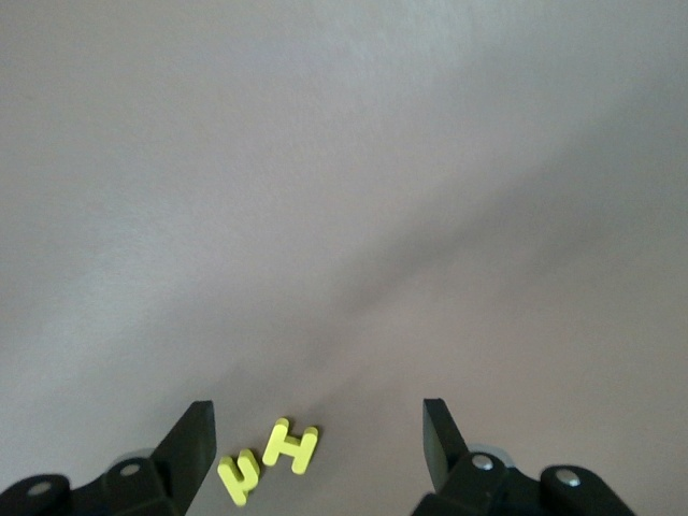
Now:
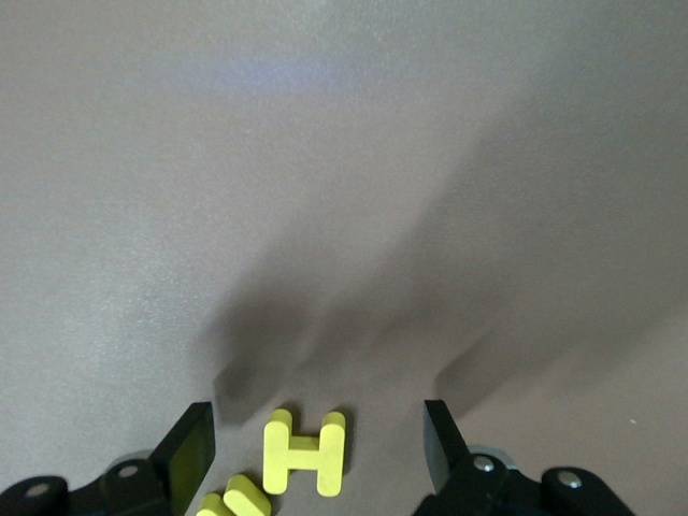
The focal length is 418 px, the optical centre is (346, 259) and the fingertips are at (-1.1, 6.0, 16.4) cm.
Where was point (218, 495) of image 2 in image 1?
[232, 458]
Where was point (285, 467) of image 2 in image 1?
[278, 450]
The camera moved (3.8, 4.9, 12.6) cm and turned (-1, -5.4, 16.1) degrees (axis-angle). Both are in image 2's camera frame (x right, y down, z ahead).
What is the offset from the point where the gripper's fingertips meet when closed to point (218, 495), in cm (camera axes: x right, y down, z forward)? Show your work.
In image 1: (232, 458)
Lens distortion: small
Without the rotation = (232, 458) rotated by (1, 5.4, -16.1) degrees = (330, 464)
Disparity in x = 330 − 218 = 112 px
Pixels from centre = 330 − 346 = -16 px
Depth = (focal length × move right − pixels from centre × move ahead) / disparity = (418 × 3.8 − (-16) × 12.6) / 112 = (1588.4 − (-201.6)) / 112 = 1790 / 112 = 16.0 cm
Right of the camera = (x − centre x) × depth / focal length = (218 − 346) × 16.0 / 418 = -4.9 cm
Down from the camera = (y − centre y) × depth / focal length = (495 − 259) × 16.0 / 418 = 9.0 cm
Offset = (right, down, depth) − fingertips = (-4.9, 9.0, 16.0) − (-1.1, 6.0, 16.4) = (-3.8, 3.0, -0.4) cm
Is that point where the fingertips would close? no
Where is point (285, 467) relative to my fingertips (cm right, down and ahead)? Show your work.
In image 1: (278, 450)
Lens distortion: small
Without the rotation = (278, 450) rotated by (1, 5.4, -16.1) degrees = (371, 446)
Disparity in x = 371 − 285 = 86 px
Pixels from centre = 371 − 346 = 25 px
Depth = (focal length × move right − pixels from centre × move ahead) / disparity = (418 × 3.8 − 25 × 12.6) / 86 = (1588.4 − 315) / 86 = 1273.4 / 86 = 14.8 cm
Right of the camera = (x − centre x) × depth / focal length = (285 − 346) × 14.8 / 418 = -2.2 cm
Down from the camera = (y − centre y) × depth / focal length = (467 − 259) × 14.8 / 418 = 7.4 cm
Offset = (right, down, depth) − fingertips = (-2.2, 7.4, 14.8) − (-1.1, 6.0, 16.4) = (-1.1, 1.4, -1.6) cm
Is that point where the fingertips would close? maybe
